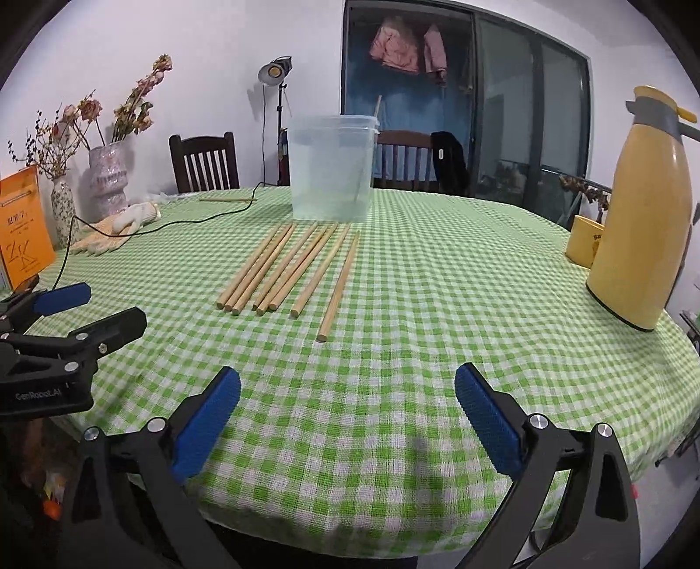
The estimated depth of the spot at pixel x=262, y=156 from the camera is 176.2 centimeters.
Looking at the spot at pixel x=306, y=66 and the spot at pixel x=467, y=437, the camera sits closer to the spot at pixel x=467, y=437.
By my estimate, the spot at pixel x=393, y=115 is 271.4 centimeters from the camera.
Of the two, the spot at pixel x=559, y=403 and the spot at pixel x=295, y=268, the one nearest the camera is the spot at pixel x=559, y=403.
The spot at pixel x=380, y=260 lies at roughly 30.9 centimeters from the camera.
